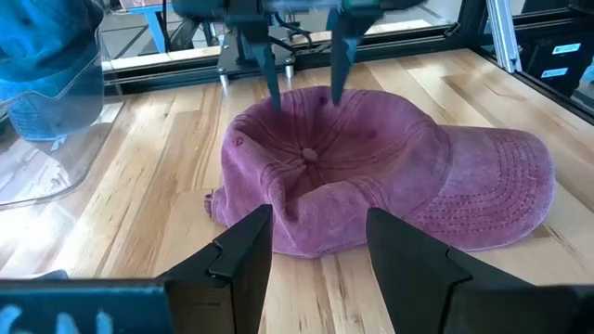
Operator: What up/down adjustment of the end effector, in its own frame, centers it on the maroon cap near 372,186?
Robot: down by 26 millimeters
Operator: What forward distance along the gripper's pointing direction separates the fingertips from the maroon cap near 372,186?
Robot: 96 millimeters
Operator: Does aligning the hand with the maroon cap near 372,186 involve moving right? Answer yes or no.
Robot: yes
